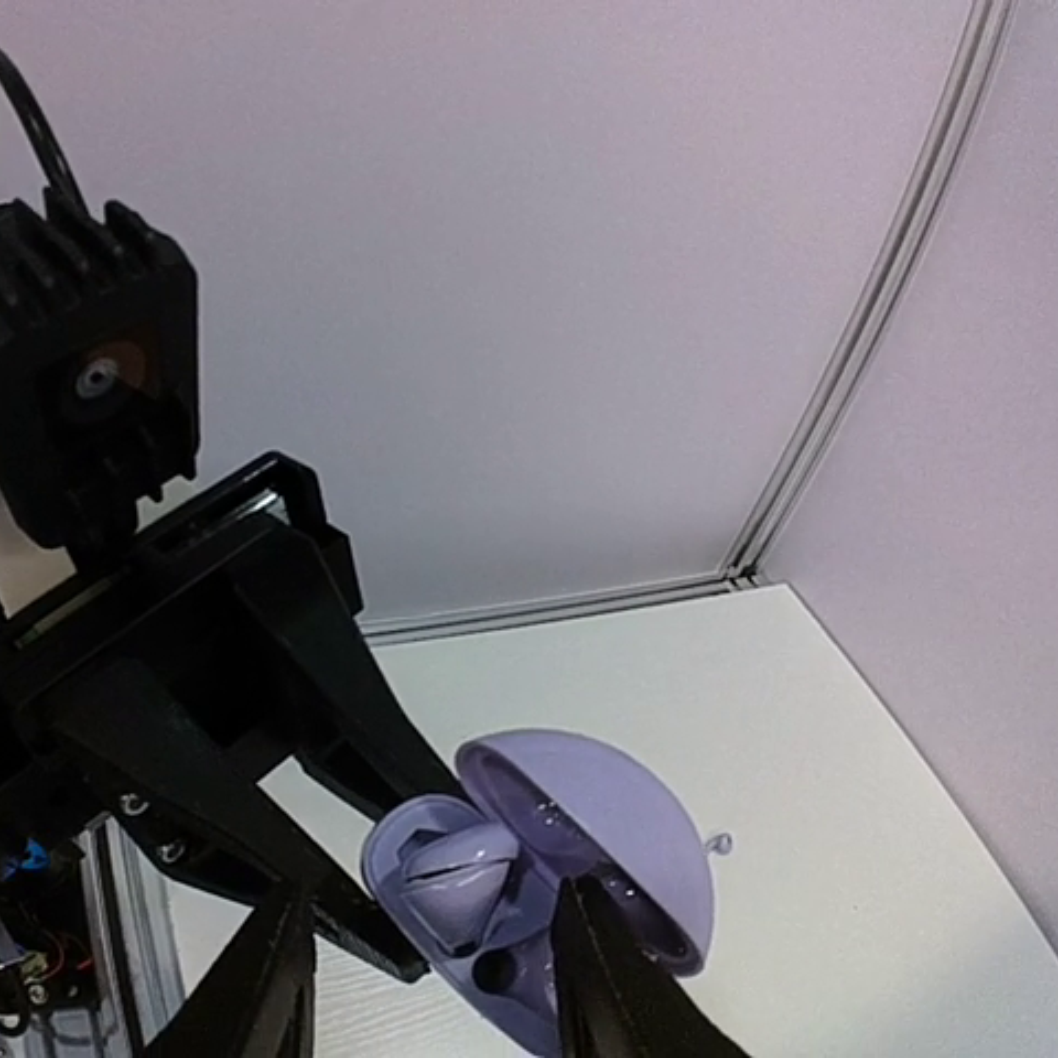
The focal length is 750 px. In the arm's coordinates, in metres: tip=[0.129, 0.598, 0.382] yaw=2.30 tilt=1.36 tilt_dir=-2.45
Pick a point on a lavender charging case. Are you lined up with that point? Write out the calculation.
Lavender charging case: pixel (585, 810)
Where the gripper would land if lowered vertically: (424, 931)
Offset right in the image ≈ 0.019 m
Offset up in the image ≈ 0.011 m
Image right, in the arm's axes = (cos(yaw), sin(yaw)) = (cos(2.30), sin(2.30)) = (-0.666, 0.746)
Image up, in the arm's axes = (-sin(yaw), cos(yaw)) = (-0.746, -0.666)
Move = offset right * image right + offset up * image up = 0.019 * (-0.666, 0.746) + 0.011 * (-0.746, -0.666) = (-0.021, 0.007) m
Target = tip + move = (0.129, 0.598) + (-0.021, 0.007) = (0.108, 0.605) m
Distance to move = sqrt((-0.021)^2 + 0.007^2) = 0.022 m
Lined up (within 0.02 m)? 0.022 >= 0.02, so no
